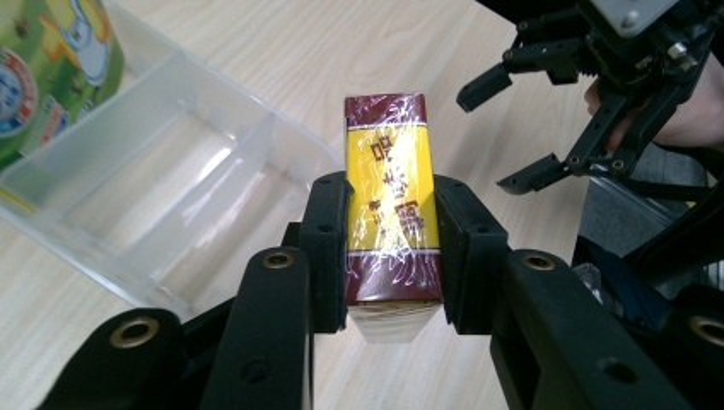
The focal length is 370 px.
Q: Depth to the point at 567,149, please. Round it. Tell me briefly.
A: Close to 39 cm.
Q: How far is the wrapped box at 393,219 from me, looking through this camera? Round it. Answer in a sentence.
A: I'd say 10 cm.
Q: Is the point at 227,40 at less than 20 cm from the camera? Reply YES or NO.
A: NO
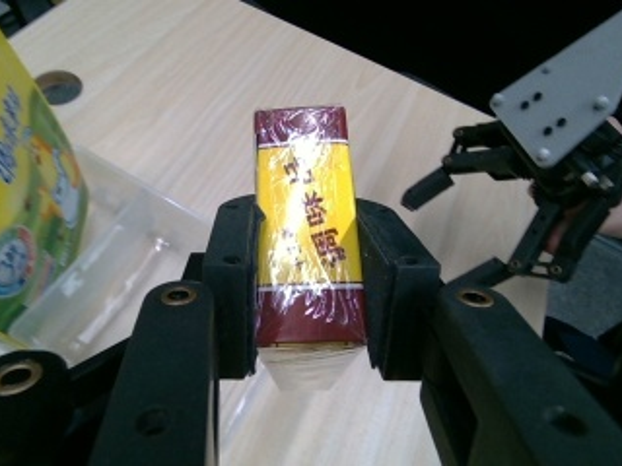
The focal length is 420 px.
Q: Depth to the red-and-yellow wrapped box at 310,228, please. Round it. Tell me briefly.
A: Close to 10 cm.
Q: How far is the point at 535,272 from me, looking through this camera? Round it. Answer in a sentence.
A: I'd say 28 cm.
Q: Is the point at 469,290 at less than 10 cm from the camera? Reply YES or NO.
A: YES
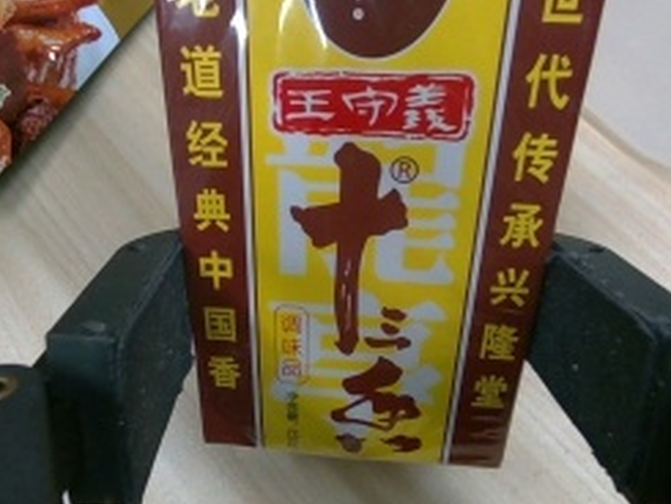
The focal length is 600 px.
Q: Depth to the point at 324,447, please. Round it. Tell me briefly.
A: Close to 10 cm.
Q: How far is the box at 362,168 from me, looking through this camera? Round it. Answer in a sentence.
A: I'd say 8 cm.
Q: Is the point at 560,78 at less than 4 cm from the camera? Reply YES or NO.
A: NO
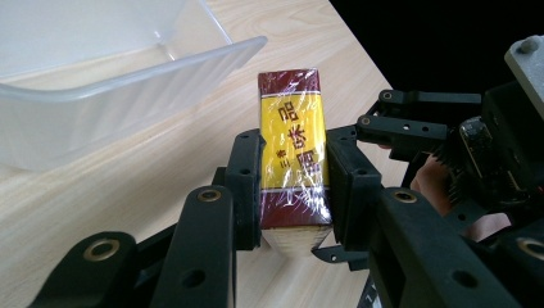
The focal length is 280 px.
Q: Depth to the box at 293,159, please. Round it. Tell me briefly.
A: Close to 10 cm.
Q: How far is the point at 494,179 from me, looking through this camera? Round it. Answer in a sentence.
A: I'd say 14 cm.
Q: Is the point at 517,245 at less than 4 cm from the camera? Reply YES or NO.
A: NO
